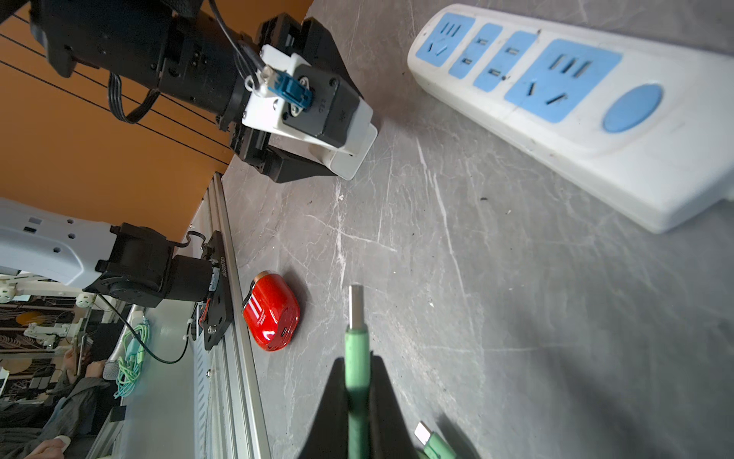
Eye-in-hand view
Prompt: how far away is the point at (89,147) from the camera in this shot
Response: Approximately 49.8 cm.

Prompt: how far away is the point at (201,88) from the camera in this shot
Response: Approximately 17.3 cm.

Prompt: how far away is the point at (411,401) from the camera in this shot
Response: Approximately 15.8 cm.

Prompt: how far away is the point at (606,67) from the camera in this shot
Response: Approximately 11.1 cm.

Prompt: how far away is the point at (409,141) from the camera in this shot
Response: Approximately 21.8 cm.

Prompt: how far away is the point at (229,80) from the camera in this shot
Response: Approximately 17.7 cm.

